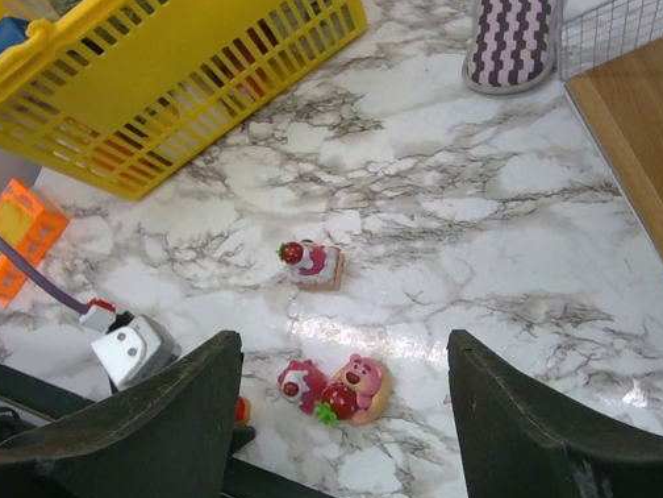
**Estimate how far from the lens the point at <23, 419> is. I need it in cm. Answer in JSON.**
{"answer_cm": 63.2}

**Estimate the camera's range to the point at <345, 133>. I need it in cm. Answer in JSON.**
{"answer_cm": 59.9}

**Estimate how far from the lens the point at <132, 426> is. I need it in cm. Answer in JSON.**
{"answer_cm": 8.2}

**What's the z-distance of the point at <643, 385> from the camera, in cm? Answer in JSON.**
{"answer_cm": 38.2}

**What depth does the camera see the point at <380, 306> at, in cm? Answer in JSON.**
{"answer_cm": 50.2}

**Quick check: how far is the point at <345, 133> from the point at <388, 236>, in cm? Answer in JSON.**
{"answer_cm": 14.6}

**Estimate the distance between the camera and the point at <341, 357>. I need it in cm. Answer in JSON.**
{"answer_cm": 49.8}

